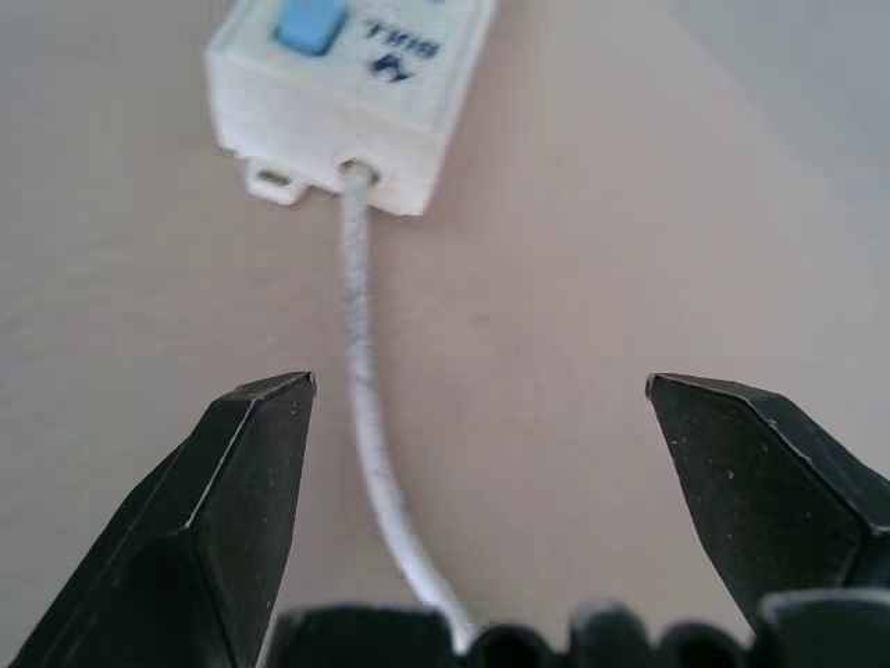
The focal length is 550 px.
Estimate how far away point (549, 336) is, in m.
0.163
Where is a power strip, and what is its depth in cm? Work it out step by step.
Pixel: (323, 84)
Edges: (212, 107), (460, 107)
Size in pixels = 460 - 212 = 248 px
Real size: about 6.6 cm
Distance from the camera = focal length * real size / size in pixels = 550 * 6.6 / 248 = 14.6 cm
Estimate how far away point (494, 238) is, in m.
0.170
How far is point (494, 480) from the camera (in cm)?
13.9
